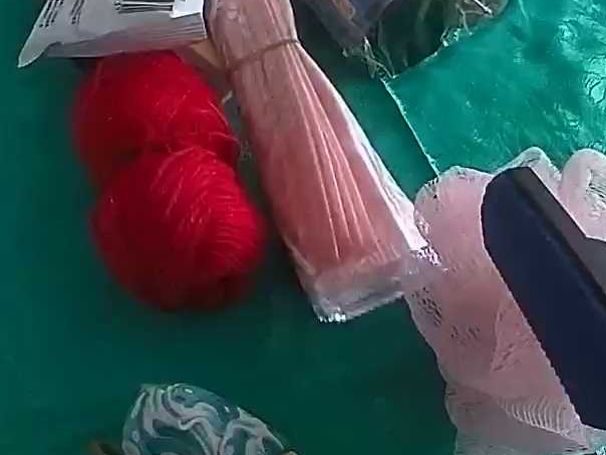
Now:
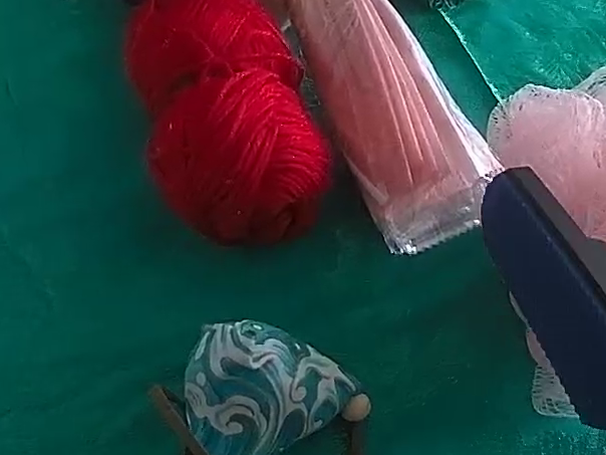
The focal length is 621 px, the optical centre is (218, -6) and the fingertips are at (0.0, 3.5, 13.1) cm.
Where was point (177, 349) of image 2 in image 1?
[118, 408]
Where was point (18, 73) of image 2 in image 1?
out of view
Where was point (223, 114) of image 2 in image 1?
[161, 190]
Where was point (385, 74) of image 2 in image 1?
[318, 153]
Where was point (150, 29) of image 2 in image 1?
[96, 105]
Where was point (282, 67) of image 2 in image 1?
[219, 145]
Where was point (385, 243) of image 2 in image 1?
[315, 312]
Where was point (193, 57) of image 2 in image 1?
[135, 134]
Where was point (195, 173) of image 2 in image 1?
[135, 245]
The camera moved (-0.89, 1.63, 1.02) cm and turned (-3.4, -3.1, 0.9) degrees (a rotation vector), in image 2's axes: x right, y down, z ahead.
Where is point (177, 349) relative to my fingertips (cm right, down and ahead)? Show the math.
Same point in image 1: (118, 408)
Lens distortion: too large to triangulate
Depth by eye ≈ 17.8 cm
Right of the camera ≈ -1.3 cm
Down from the camera ≈ 11.5 cm
Offset = (right, down, depth) - fingertips = (-1.3, 11.5, 17.8) - (0.0, 3.5, 13.1) = (-1.3, 8.0, 4.7) cm
If I closed now, would that point be between the fingertips? no
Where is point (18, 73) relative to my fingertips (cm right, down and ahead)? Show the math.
Same point in image 1: out of view, so can't triangulate
Depth by eye ≈ 28.5 cm
Right of the camera ≈ -9.6 cm
Down from the camera ≈ 3.8 cm
Offset = (right, down, depth) - fingertips = (-9.6, 3.8, 28.5) - (0.0, 3.5, 13.1) = (-9.6, 0.3, 15.4) cm
If I closed now, would that point be between the fingertips? no
